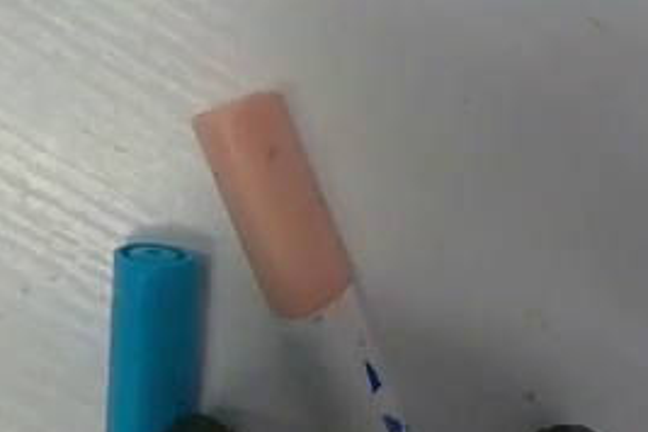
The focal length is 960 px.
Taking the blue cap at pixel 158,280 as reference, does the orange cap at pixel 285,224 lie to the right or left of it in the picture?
right
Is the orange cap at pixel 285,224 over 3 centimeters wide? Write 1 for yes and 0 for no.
0
